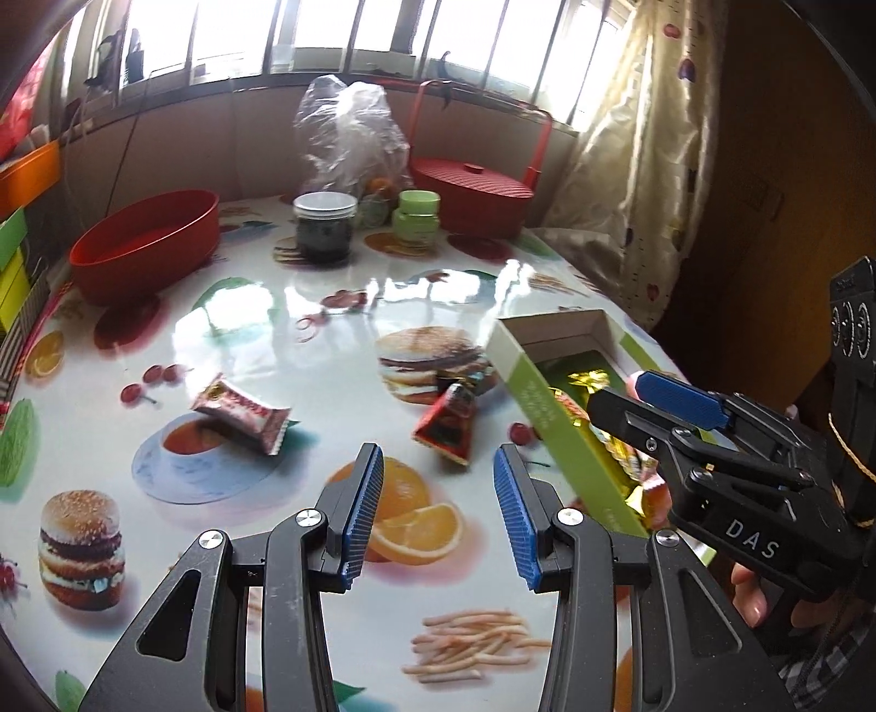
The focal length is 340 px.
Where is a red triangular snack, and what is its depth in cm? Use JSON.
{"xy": [449, 430], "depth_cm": 20.9}
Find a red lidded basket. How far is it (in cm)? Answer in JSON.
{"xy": [471, 189], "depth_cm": 41.8}
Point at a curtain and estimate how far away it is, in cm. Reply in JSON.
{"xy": [646, 181], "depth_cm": 55.3}
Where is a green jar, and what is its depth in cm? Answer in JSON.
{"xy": [418, 217], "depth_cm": 37.9}
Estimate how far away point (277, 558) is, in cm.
6.1
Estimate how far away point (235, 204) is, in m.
0.431
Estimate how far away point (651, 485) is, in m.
0.183
